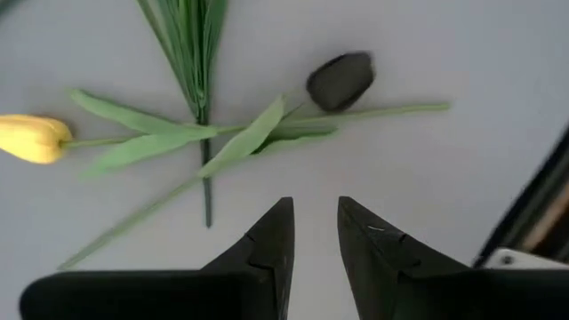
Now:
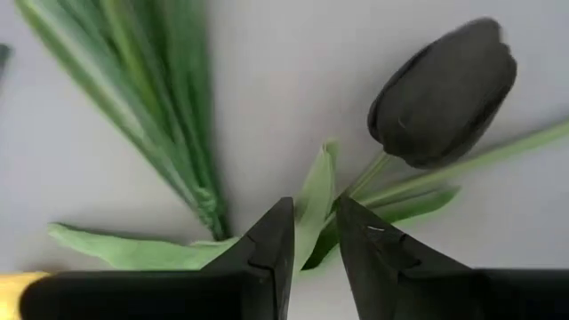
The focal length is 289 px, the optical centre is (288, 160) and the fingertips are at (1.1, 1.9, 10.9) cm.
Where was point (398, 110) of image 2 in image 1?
[321, 82]
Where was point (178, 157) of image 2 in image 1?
[190, 67]
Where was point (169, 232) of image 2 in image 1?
[165, 108]
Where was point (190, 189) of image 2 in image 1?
[190, 89]
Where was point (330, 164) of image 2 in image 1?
[282, 105]
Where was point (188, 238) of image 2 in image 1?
[181, 120]
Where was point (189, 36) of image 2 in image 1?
out of view
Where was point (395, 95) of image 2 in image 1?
[321, 75]
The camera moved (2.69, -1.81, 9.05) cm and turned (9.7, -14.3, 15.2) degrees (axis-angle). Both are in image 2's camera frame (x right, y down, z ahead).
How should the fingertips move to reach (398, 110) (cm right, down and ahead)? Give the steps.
In image 1: (321, 82)
Lens distortion: small, but the shift is too small to rely on once the turn is undone
Estimated depth ≈ 8.8 cm
Right of the camera = (x − centre x) × depth / focal length = (398 − 288) × 8.8 / 289 = 3.3 cm
Down from the camera = (y − centre y) × depth / focal length = (110 − 160) × 8.8 / 289 = -1.5 cm
From the fingertips = (right, down, depth) − fingertips = (3.3, -1.5, 8.8) − (1.1, 1.9, 10.9) = (2.2, -3.4, -2.1) cm
Between the fingers? no
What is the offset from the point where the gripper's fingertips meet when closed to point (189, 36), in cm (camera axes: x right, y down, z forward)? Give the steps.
In image 1: out of view, so can't triangulate
Estimated depth ≈ 11.0 cm
Right of the camera = (x − centre x) × depth / focal length = (189 − 288) × 11.0 / 289 = -3.8 cm
Down from the camera = (y − centre y) × depth / focal length = (36 − 160) × 11.0 / 289 = -4.7 cm
From the fingertips = (right, down, depth) − fingertips = (-3.8, -4.7, 11.0) − (1.1, 1.9, 10.9) = (-4.9, -6.6, 0.1) cm
Between the fingers? no
